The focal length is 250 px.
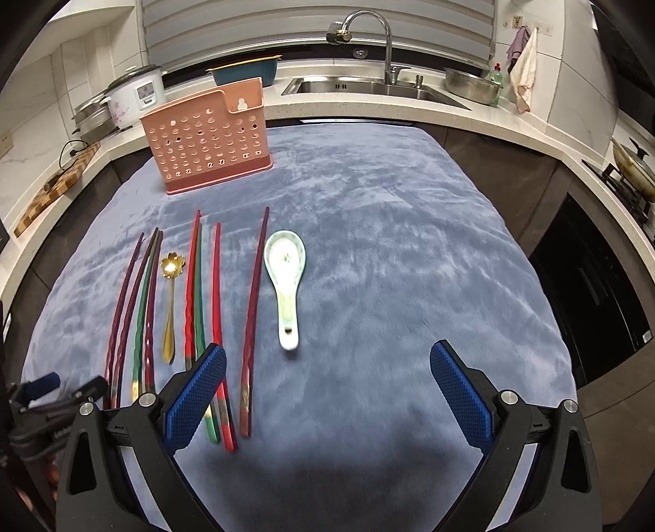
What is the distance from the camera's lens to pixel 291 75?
84.5 cm

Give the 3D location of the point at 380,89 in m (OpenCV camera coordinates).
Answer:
(0.212, -0.770, 0.835)

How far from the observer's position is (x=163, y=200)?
13.20 inches

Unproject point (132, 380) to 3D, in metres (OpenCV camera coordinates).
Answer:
(-0.172, 0.093, 0.158)

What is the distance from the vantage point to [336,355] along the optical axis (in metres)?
0.18

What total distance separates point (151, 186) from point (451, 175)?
0.53 meters

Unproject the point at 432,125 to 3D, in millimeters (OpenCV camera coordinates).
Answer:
(274, -394, 544)

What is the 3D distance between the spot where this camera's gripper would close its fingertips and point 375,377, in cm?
6.4

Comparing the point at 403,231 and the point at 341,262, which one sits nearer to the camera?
the point at 341,262

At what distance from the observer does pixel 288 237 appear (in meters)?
0.24

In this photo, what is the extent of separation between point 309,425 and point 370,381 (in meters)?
0.05

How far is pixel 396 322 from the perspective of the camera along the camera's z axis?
19.6 centimetres

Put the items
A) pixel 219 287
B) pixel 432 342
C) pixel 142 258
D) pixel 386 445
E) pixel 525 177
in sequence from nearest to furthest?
1. pixel 386 445
2. pixel 432 342
3. pixel 219 287
4. pixel 142 258
5. pixel 525 177

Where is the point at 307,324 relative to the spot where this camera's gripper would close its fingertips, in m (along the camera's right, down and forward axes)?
(-0.018, 0.003, 0.070)

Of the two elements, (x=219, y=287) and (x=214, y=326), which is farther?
(x=219, y=287)

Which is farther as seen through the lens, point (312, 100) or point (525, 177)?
point (525, 177)

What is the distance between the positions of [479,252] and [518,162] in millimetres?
685

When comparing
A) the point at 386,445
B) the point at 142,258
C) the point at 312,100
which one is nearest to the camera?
the point at 386,445

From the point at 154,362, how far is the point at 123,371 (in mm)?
40

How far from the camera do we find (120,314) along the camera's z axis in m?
0.20

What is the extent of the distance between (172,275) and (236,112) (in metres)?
0.23

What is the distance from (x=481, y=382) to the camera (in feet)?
0.24

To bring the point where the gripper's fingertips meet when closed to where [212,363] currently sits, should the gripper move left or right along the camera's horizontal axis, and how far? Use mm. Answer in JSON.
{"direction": "left", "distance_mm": 51}

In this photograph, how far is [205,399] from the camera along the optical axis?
8.6 centimetres

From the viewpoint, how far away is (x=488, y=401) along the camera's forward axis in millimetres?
64

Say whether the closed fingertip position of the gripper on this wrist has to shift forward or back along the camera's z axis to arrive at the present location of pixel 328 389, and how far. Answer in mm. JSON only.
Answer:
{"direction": "forward", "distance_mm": 37}

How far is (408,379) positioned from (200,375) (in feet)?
0.46
